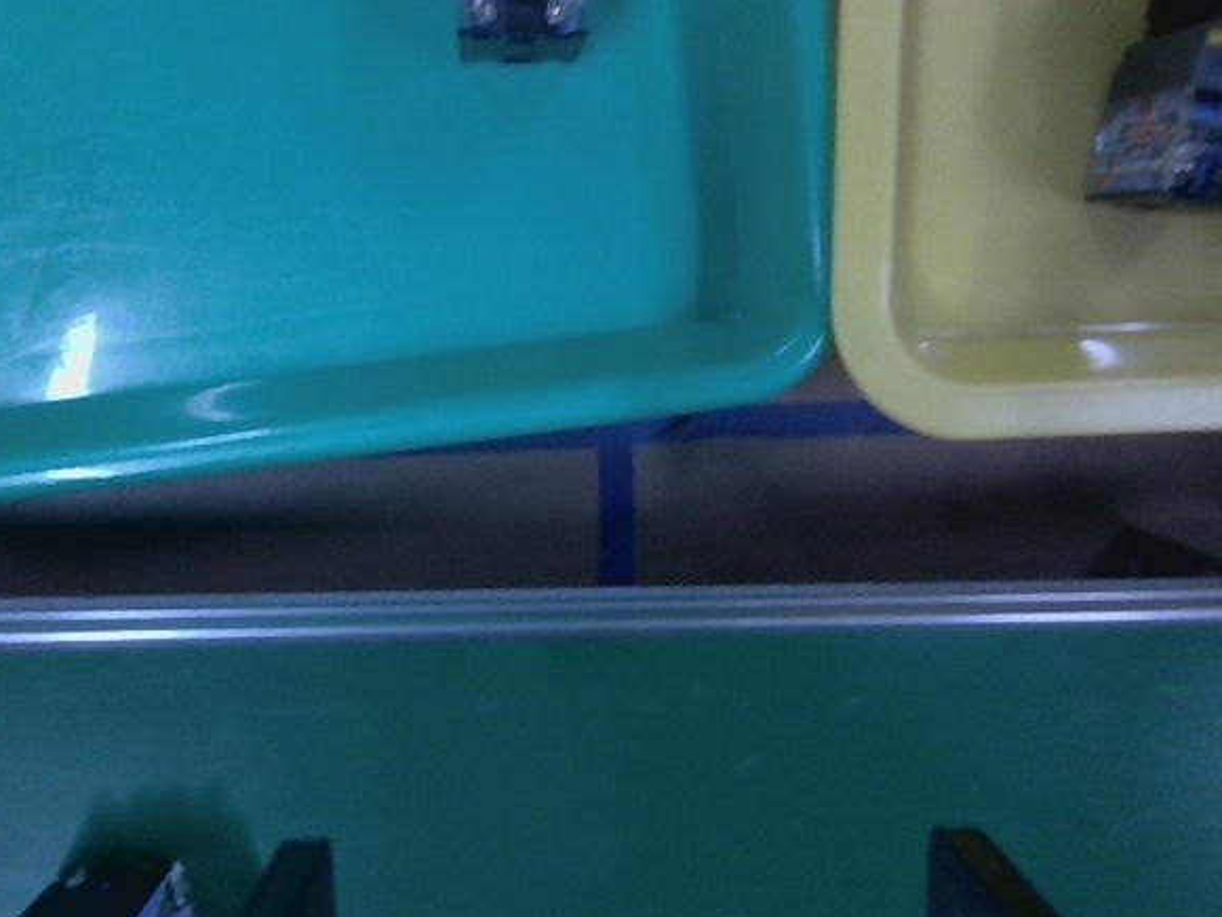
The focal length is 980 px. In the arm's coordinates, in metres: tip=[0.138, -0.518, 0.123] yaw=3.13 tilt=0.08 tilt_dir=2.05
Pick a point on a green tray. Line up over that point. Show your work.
Green tray: pixel (190, 235)
Where the gripper would land: (596, 717)
Error right in the image ≈ -0.099 m
Error up in the image ≈ 0.111 m
Image right, in the arm's axes = (cos(yaw), sin(yaw)) = (cos(3.13), sin(3.13)) = (-1.000, 0.012)
Image up, in the arm's axes = (-sin(yaw), cos(yaw)) = (-0.012, -1.000)
Move = error right × image right + error up × image up = -0.099 × (-1.000, 0.012) + 0.111 × (-0.012, -1.000) = (0.098, -0.112) m
New position = tip + move = (0.138, -0.518) + (0.098, -0.112) = (0.236, -0.630) m
Length of the move = √(0.098² + (-0.112)²) = 0.149 m
Lined up before moving (within 0.02 m)? 0.149 ≥ 0.02, so no
